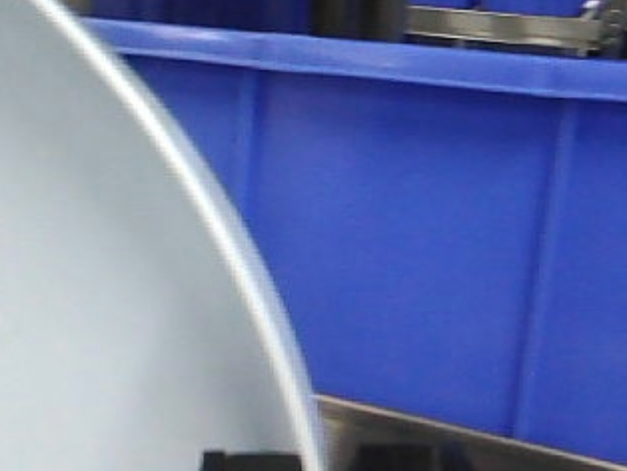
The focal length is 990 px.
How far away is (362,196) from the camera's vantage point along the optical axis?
390 mm

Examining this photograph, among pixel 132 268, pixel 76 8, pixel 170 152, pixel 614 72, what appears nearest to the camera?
pixel 170 152

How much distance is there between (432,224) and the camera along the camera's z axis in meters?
0.382

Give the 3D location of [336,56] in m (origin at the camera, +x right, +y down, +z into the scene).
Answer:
(0.009, -0.067, 0.369)

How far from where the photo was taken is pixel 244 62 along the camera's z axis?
383 millimetres

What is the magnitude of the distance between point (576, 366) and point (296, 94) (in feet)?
0.492

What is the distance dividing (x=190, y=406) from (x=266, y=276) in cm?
3.1

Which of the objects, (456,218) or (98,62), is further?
(456,218)

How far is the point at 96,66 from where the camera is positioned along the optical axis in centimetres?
12.0

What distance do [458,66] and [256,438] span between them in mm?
247

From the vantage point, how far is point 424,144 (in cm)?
37.6

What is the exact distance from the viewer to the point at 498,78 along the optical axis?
34.8cm

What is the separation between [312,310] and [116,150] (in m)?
0.282

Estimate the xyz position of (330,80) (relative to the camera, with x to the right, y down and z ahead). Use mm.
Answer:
(7, -60, 382)

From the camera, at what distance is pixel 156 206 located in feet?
0.434

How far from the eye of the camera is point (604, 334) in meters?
0.369

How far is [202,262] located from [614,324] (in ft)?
0.885

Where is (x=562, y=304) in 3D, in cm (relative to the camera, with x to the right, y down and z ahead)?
(9.3, 2.6, 37.1)

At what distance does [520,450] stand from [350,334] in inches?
3.19

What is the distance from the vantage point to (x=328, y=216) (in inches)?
15.66

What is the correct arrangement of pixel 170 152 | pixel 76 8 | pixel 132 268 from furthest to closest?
pixel 76 8 > pixel 132 268 > pixel 170 152

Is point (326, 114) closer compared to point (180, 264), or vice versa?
point (180, 264)

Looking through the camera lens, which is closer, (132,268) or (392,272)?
(132,268)
